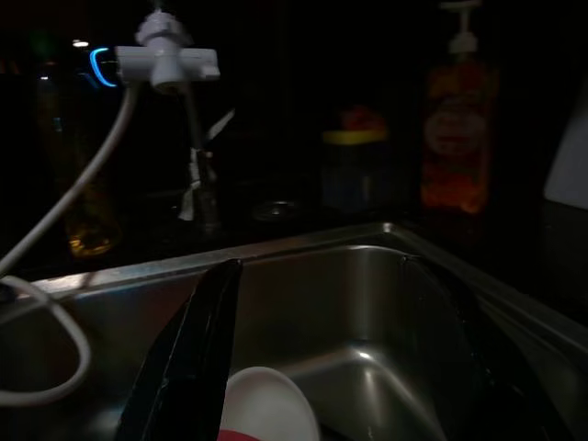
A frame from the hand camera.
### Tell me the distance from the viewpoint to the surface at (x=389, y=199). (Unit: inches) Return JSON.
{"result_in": 22.8}

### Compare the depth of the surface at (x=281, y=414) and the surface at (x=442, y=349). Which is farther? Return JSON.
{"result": "surface at (x=281, y=414)"}

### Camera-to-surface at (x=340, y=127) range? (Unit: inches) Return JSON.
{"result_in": 23.3}

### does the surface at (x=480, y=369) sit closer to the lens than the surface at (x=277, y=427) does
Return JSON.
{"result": true}

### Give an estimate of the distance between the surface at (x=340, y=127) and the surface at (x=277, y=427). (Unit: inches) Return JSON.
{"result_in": 16.8}

